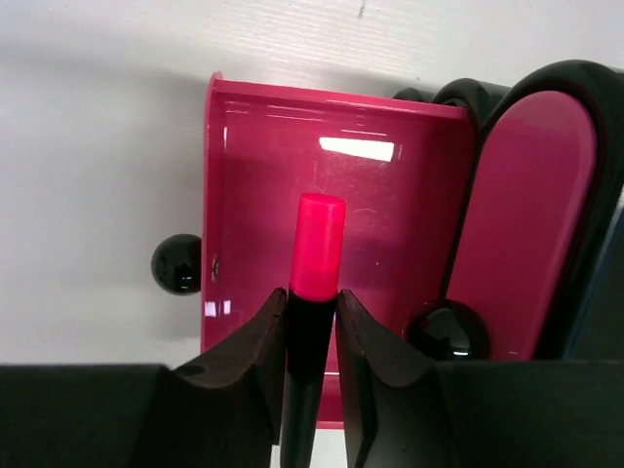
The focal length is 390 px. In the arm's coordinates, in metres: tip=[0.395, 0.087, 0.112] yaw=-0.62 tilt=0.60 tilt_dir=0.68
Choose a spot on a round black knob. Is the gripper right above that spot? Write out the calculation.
Round black knob: at (176, 258)
Going straight down, the gripper lands at: (311, 294)
Offset right in the picture ≈ -0.057 m
Offset up in the picture ≈ 0.004 m
Picture right, in the arm's axes = (cos(yaw), sin(yaw)) = (cos(-0.62), sin(-0.62)) = (0.814, -0.581)
Picture up, in the arm's axes = (-sin(yaw), cos(yaw)) = (0.581, 0.814)
Move = offset right · picture right + offset up · picture up = -0.057 · (0.814, -0.581) + 0.004 · (0.581, 0.814) = (-0.044, 0.036) m
Target = tip + move = (0.395, 0.087) + (-0.044, 0.036) = (0.351, 0.123) m
Distance to move = √((-0.044)² + 0.036²) = 0.057 m
Lined up (within 0.02 m)? 0.057 ≥ 0.02, so no
